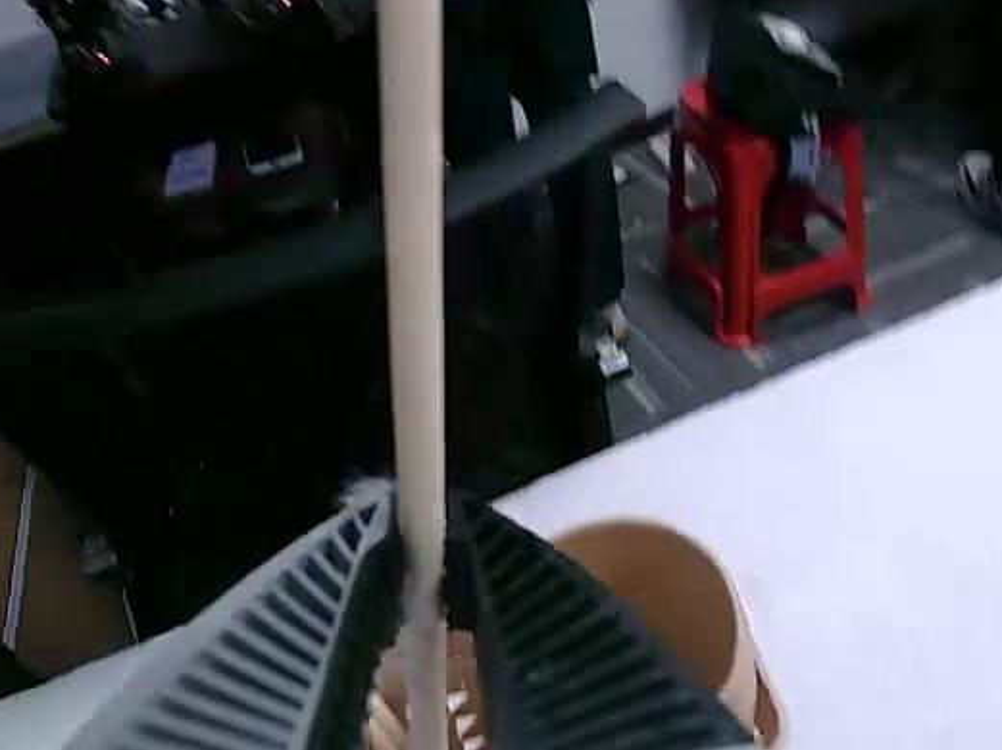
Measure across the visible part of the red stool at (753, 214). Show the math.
True size ~ 31.5 cm
Edges: (670, 214), (864, 214)
Size in pixels = 864 - 670 = 194 px
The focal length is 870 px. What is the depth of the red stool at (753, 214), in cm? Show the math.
Depth = focal length * true size / size in pixels = 870 * 31.5 / 194 = 141.3 cm
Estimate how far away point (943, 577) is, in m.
0.41
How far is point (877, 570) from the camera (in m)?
0.42
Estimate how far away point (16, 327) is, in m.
0.53
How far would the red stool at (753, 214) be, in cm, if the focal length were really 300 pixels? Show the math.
Depth = focal length * true size / size in pixels = 300 * 31.5 / 194 = 48.7 cm
